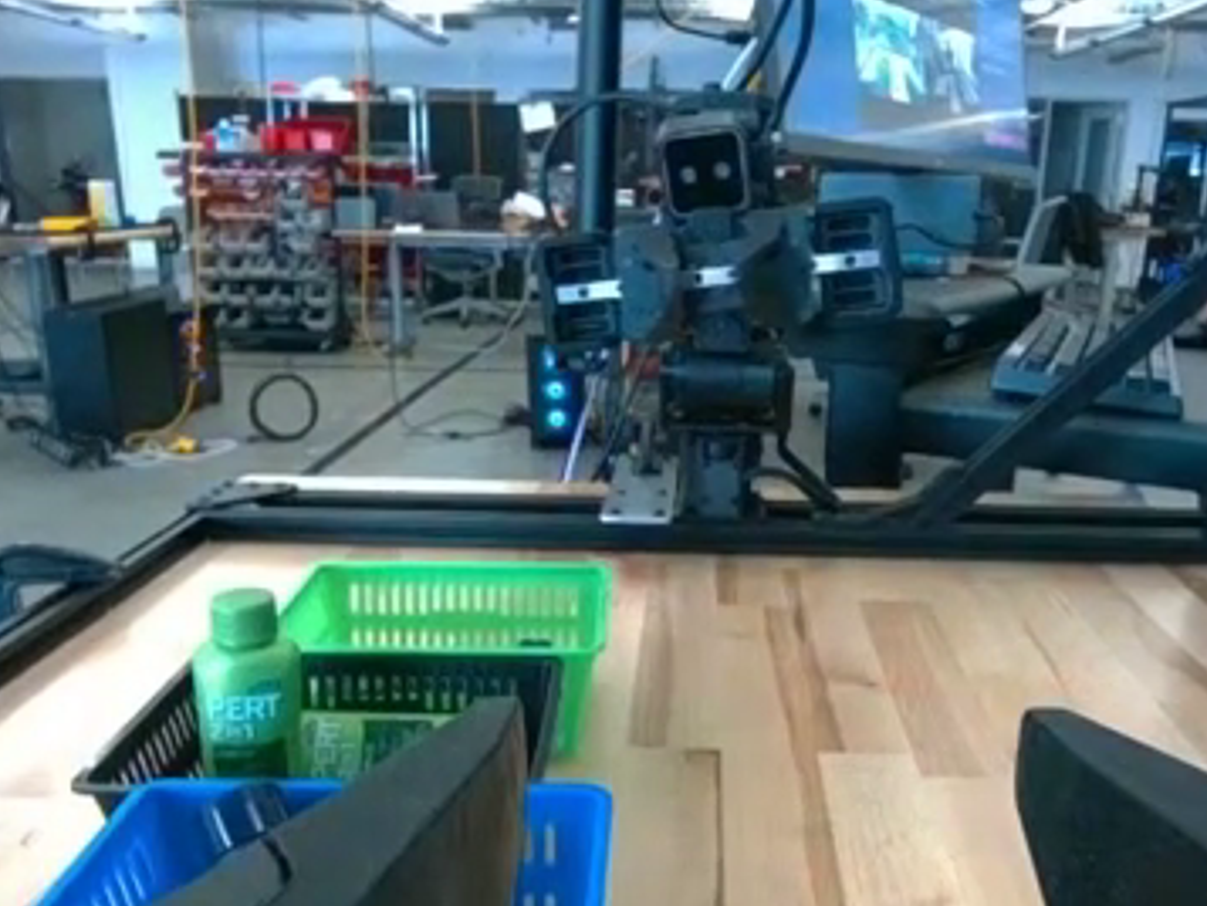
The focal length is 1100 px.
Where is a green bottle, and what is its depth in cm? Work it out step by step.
Pixel: (248, 677)
Edge pixels: (194, 682), (299, 682)
Size in pixels = 299 − 194 = 105 px
True size ≈ 3.6 cm
Distance = focal length × true size / size in pixels = 1100 × 3.6 / 105 = 37.7 cm
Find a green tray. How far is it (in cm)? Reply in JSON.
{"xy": [370, 610], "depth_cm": 50.1}
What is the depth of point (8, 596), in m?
0.560
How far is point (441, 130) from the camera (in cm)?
345.9
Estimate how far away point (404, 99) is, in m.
3.420
